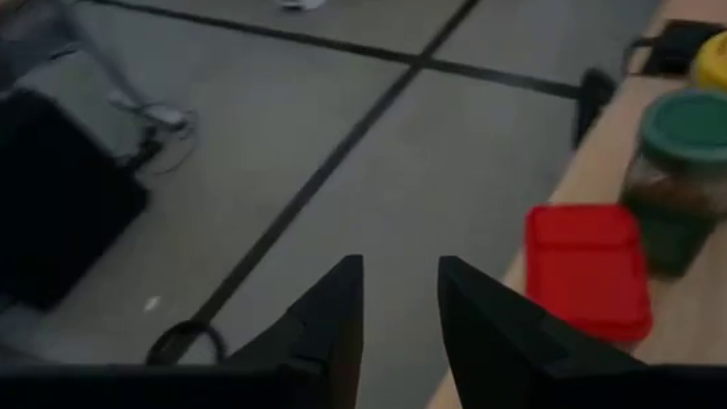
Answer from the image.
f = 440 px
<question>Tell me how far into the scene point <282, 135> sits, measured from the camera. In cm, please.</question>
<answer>195.7 centimetres</answer>
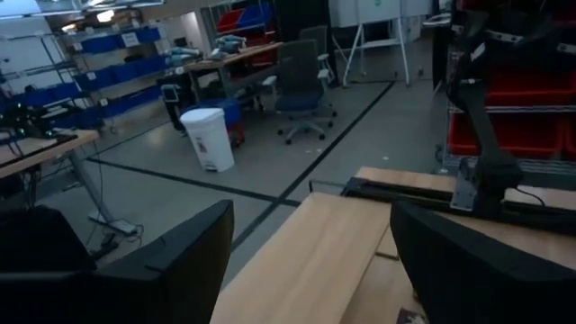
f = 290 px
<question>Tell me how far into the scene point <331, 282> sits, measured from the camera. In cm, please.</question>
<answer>46.0 centimetres</answer>
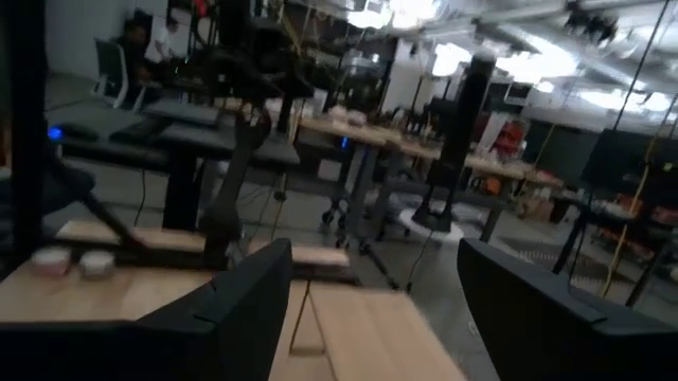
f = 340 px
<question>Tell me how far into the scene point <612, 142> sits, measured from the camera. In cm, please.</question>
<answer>239.3 centimetres</answer>
